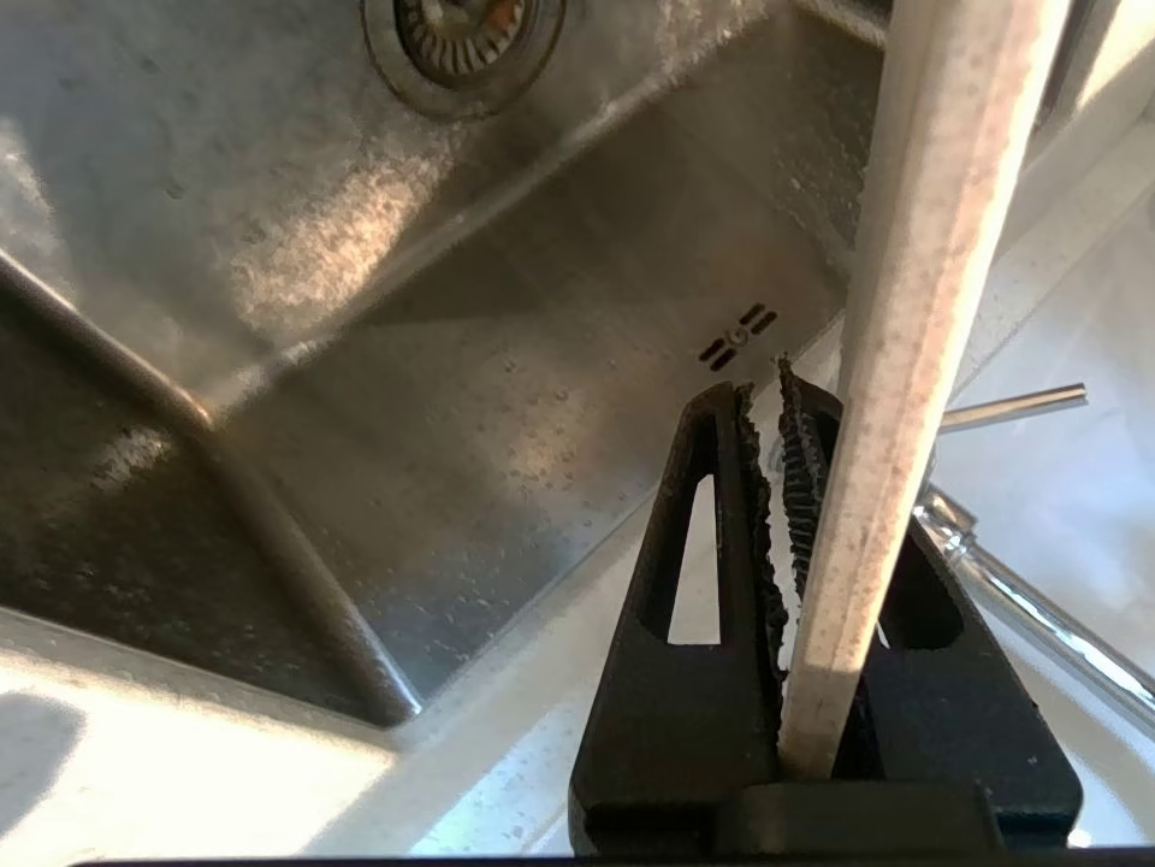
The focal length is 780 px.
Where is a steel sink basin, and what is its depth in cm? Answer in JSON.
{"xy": [336, 326], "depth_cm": 42.3}
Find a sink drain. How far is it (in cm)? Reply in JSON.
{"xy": [458, 49], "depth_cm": 39.0}
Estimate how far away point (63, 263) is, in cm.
31.5
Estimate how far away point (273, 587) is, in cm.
33.7
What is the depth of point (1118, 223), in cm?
56.3
